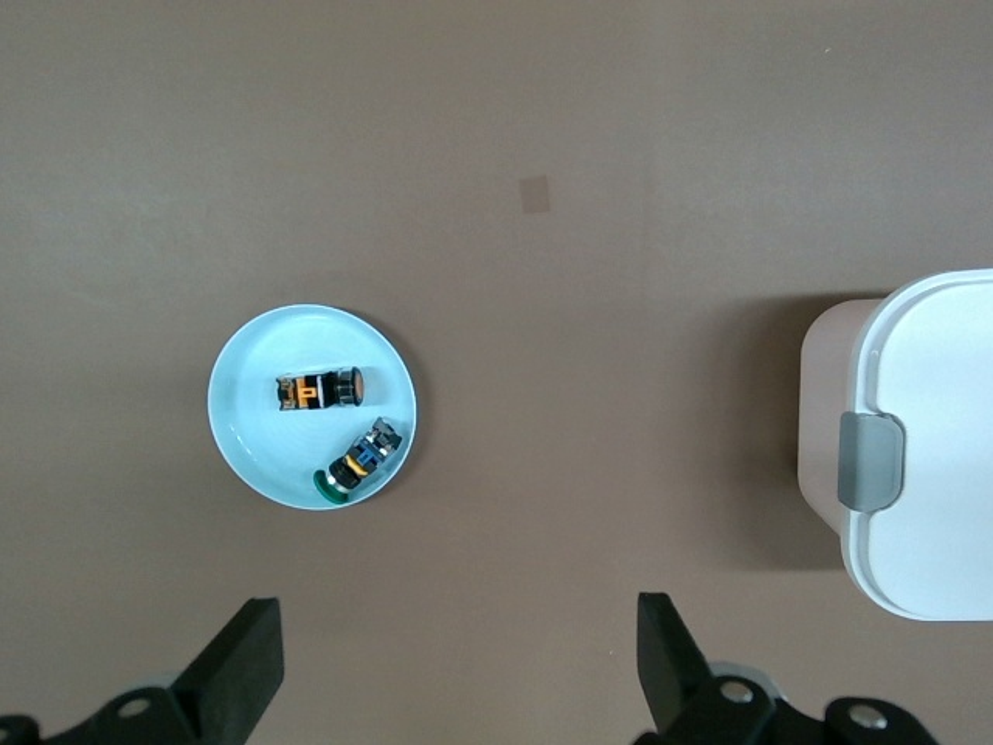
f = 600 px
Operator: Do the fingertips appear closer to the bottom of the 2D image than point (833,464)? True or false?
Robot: True.
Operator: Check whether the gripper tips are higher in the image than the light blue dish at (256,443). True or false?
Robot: False.
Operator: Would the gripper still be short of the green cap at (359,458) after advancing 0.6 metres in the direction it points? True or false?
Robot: False.
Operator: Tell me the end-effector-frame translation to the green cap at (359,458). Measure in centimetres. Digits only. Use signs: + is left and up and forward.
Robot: [11.2, -3.6, 34.9]
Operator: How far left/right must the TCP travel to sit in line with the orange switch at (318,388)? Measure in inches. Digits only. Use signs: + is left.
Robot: 5.7
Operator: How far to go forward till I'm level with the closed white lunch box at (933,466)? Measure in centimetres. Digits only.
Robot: 21.9
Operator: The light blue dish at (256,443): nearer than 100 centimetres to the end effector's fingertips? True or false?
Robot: True.
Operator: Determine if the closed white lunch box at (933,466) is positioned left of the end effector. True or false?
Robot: False.
